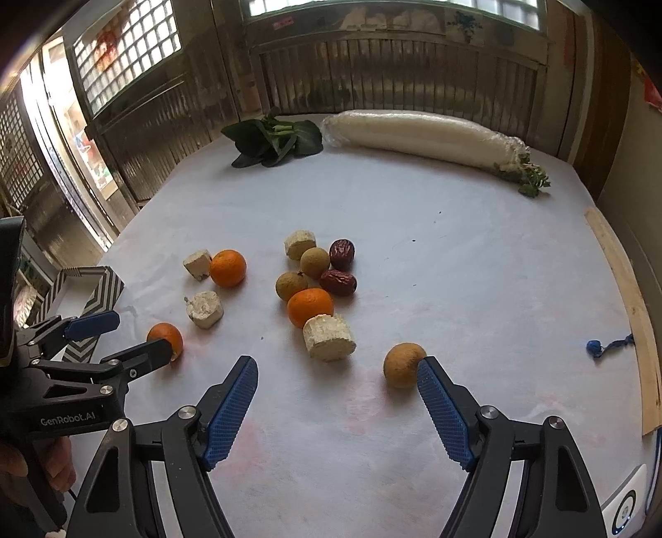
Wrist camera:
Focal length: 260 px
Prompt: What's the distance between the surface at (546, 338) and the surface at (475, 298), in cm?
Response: Straight line: 7.4 cm.

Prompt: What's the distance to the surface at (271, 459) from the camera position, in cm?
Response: 13.2 cm from the camera.

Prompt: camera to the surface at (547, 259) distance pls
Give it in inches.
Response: The camera is 7.6 in from the surface at (547, 259).

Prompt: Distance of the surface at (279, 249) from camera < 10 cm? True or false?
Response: False.

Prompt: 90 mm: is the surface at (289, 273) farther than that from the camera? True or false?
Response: True.

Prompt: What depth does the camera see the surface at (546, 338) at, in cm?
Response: The depth is 15.0 cm.

